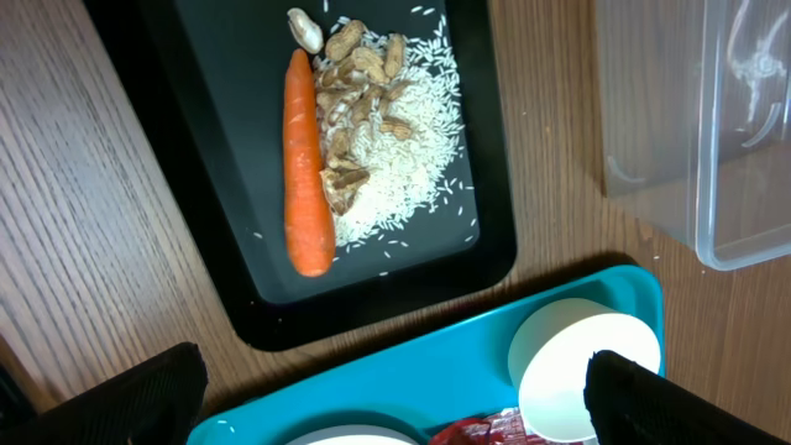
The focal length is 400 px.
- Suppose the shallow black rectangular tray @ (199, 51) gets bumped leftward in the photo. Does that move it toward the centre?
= no
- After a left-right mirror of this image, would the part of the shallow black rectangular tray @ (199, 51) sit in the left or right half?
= right
